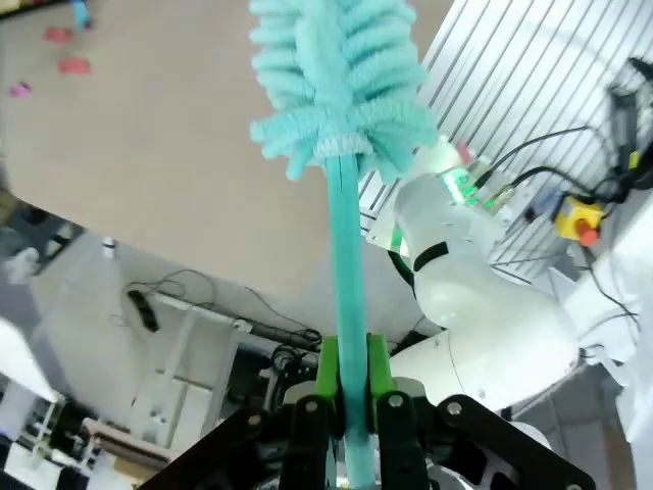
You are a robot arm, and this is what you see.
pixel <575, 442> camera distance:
2.3 m
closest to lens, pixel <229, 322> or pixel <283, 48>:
Pixel <283, 48>
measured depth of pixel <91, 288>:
2.0 m
